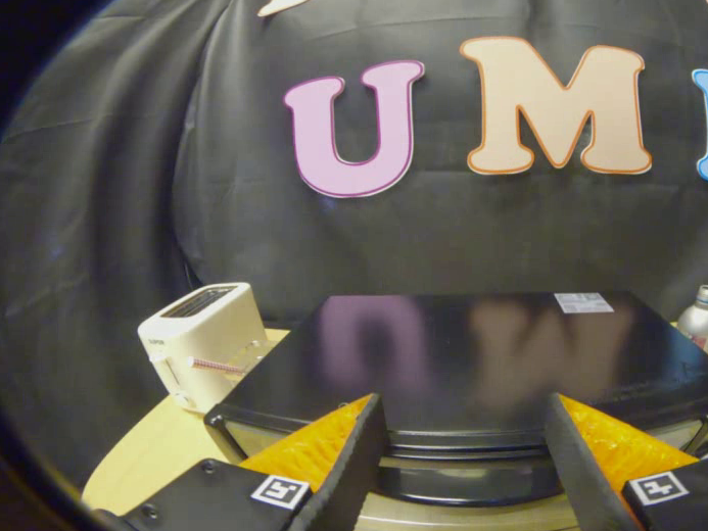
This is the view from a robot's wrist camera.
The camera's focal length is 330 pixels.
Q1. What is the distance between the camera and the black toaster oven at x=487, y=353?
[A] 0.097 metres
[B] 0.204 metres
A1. [B] 0.204 metres

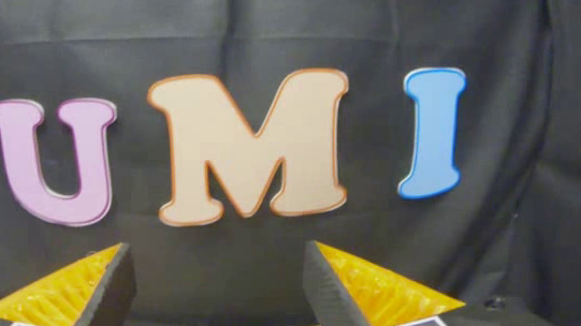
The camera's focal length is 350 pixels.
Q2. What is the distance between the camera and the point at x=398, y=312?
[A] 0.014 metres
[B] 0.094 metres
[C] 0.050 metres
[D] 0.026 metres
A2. [B] 0.094 metres

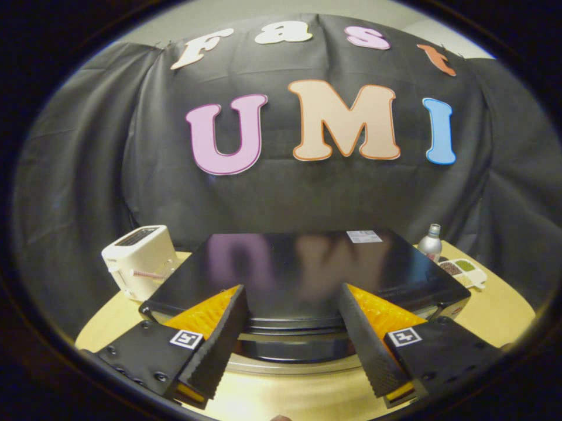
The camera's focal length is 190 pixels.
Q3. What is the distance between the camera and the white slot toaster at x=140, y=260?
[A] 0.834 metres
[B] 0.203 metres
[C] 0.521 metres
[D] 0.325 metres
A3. [D] 0.325 metres

